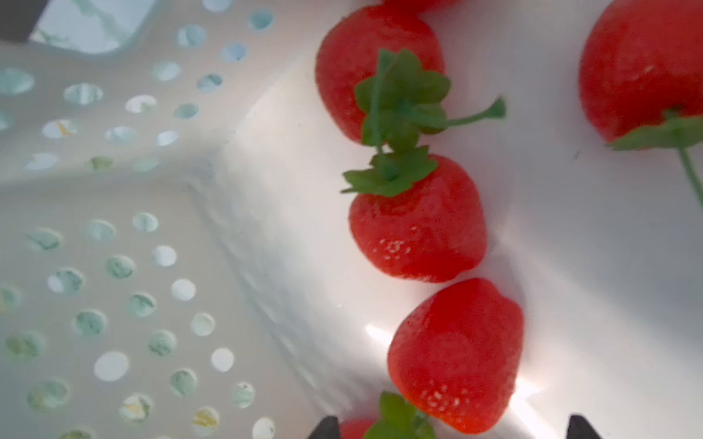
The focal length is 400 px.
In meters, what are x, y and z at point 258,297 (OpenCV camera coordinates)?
(-0.037, 0.031, 0.186)

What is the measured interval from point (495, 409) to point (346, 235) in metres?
0.079

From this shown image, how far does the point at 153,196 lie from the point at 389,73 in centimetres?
13.1

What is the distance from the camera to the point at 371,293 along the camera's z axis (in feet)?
0.520

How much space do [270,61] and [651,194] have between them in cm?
14.5

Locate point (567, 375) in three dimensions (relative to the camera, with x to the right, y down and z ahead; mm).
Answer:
(73, 49, 125)

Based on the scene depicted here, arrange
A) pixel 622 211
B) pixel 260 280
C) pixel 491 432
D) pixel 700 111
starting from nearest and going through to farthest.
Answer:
pixel 700 111, pixel 622 211, pixel 491 432, pixel 260 280

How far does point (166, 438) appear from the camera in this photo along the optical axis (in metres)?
0.155

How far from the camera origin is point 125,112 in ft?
0.527

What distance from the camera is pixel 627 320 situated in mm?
114

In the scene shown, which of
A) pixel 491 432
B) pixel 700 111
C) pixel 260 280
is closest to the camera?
pixel 700 111

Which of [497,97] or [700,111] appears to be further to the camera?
[497,97]

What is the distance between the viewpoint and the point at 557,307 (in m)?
0.124

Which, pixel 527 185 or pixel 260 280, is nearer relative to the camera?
pixel 527 185

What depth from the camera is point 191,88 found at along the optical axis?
16.6 centimetres

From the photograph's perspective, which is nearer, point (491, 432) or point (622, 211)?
point (622, 211)

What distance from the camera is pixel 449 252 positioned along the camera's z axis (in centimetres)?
12.4

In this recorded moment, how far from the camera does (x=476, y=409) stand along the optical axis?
12.0 centimetres

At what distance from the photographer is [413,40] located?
0.397ft

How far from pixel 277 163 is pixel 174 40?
51 mm

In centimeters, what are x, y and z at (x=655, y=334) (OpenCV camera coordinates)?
(9.5, 3.4, 11.0)

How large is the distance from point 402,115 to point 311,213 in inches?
2.41

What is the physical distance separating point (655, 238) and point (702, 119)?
40 millimetres
